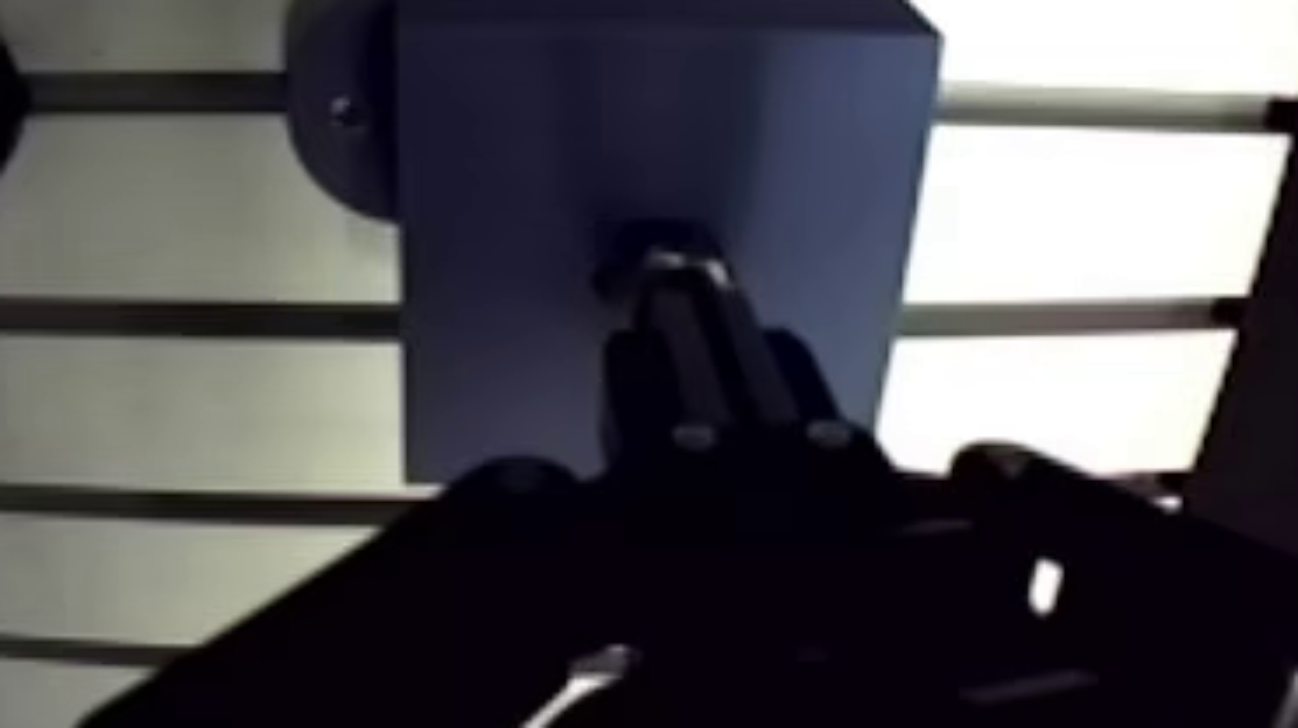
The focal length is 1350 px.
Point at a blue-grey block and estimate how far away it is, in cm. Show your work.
Pixel: (662, 54)
Endpoints: (400, 194), (914, 194)
Span in the image = 914 - 400 = 514 px
Real span ~ 7.2 cm
Distance = focal length * real span / span in the image = 1350 * 7.2 / 514 = 18.9 cm
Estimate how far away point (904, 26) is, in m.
0.18
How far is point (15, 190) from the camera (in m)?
0.26
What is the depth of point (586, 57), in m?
0.17
